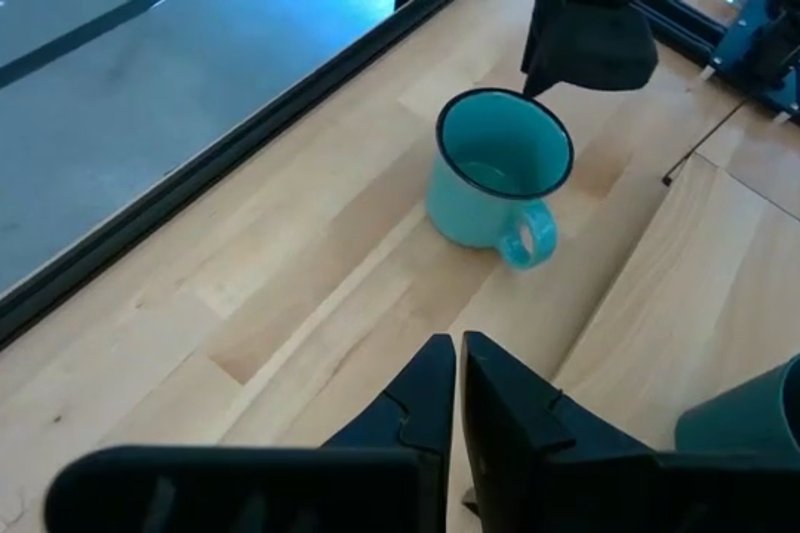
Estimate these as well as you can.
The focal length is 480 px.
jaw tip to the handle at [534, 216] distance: 28.9 cm
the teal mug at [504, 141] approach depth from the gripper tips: 35.5 cm
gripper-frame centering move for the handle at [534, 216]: 8.3 cm to the right / 3.3 cm down
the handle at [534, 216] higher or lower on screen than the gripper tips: higher
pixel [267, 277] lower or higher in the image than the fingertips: higher
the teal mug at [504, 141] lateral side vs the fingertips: right
